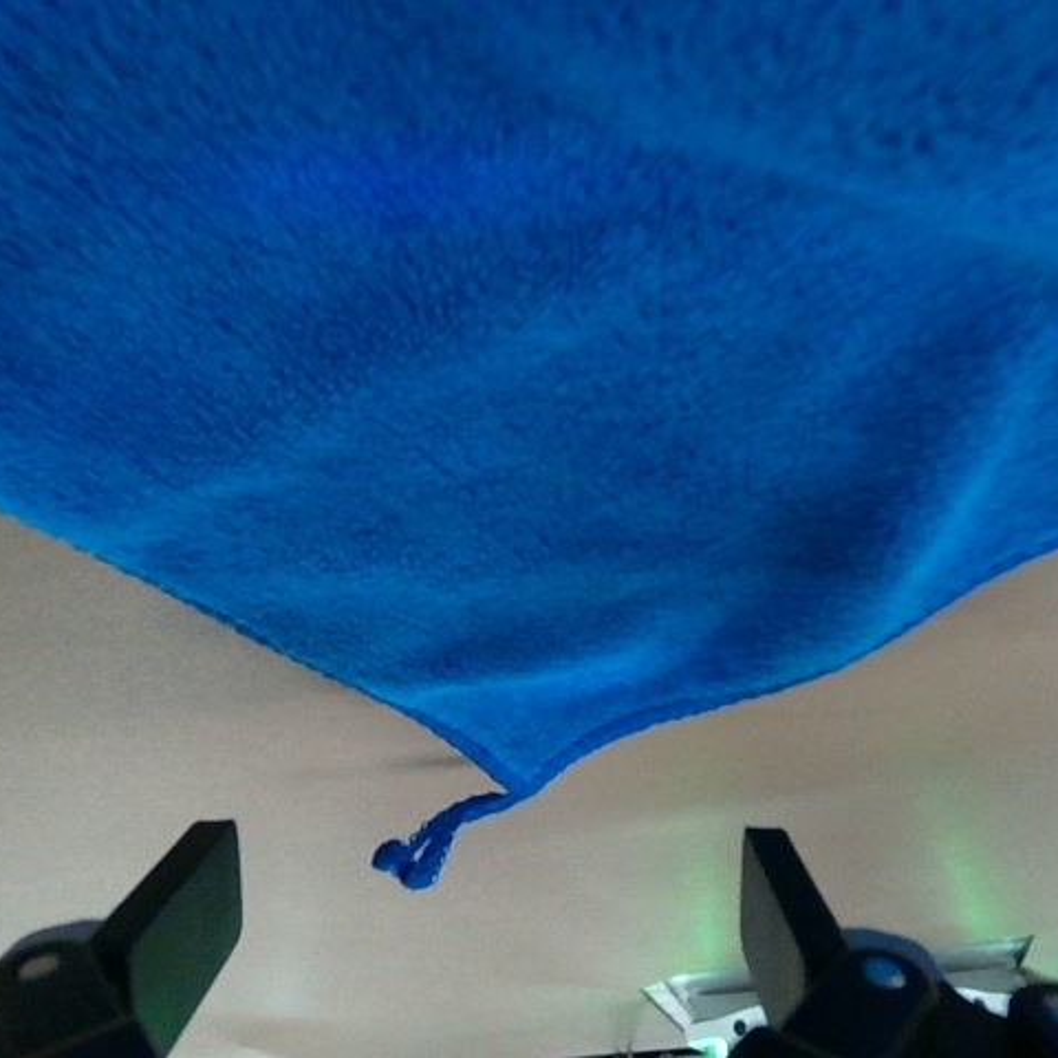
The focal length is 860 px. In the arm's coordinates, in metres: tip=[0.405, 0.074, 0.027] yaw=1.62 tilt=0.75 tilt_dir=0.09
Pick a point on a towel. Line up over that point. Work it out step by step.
Towel: pixel (565, 364)
Where the gripper would land: (496, 701)
Gap right in the image: about 0.014 m
Gap up in the image: about 0.090 m
Image right, in the arm's axes = (cos(yaw), sin(yaw)) = (cos(1.62), sin(1.62)) = (-0.049, 0.999)
Image up, in the arm's axes = (-sin(yaw), cos(yaw)) = (-0.999, -0.049)
Move = gap right * image right + gap up * image up = 0.014 * (-0.049, 0.999) + 0.090 * (-0.999, -0.049) = (-0.091, 0.010) m
Target = tip + move = (0.405, 0.074) + (-0.091, 0.010) = (0.314, 0.084) m
Distance to move = sqrt((-0.091)^2 + 0.010^2) = 0.092 m
Lined up before moving (within 0.02 m)? 0.092 >= 0.02, so no
